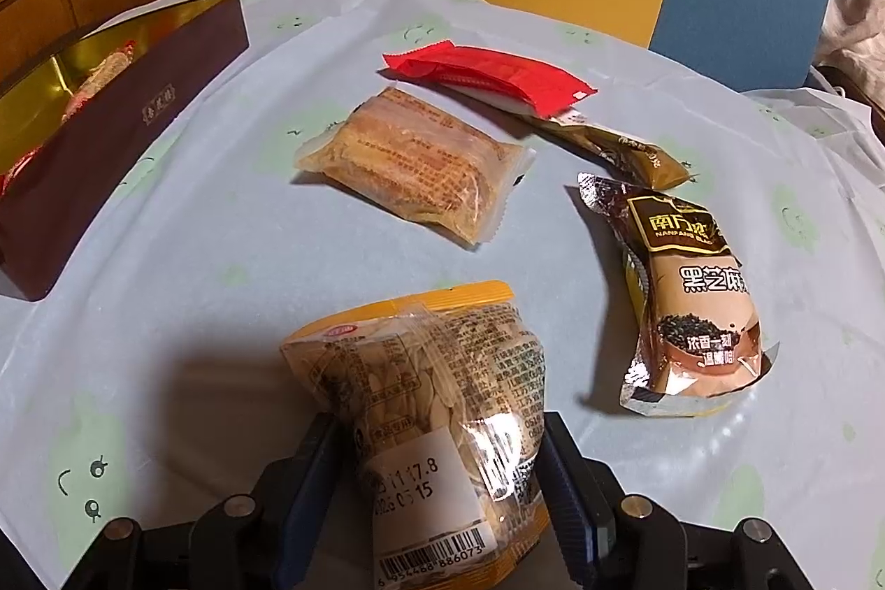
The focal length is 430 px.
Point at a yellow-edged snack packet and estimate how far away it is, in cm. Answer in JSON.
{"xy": [433, 382], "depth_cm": 10.5}
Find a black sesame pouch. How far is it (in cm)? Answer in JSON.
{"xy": [697, 356], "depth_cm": 12.0}
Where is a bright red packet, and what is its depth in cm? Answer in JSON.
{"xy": [542, 84], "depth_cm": 20.3}
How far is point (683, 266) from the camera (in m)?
0.136
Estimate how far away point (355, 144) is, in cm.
16.8
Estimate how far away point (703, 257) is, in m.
0.137
